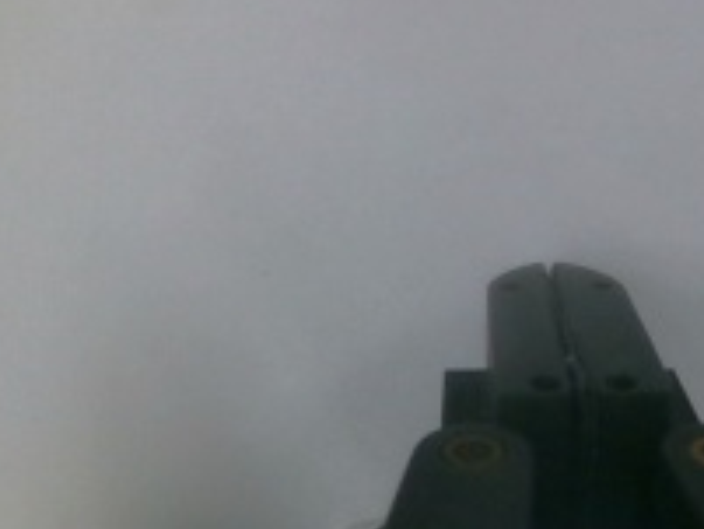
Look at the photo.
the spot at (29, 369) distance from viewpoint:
146mm
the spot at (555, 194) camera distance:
115mm
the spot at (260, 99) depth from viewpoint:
140mm
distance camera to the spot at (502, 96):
122mm
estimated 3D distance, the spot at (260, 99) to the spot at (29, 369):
63mm
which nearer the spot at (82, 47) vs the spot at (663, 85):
The spot at (663, 85)
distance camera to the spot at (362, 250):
126mm
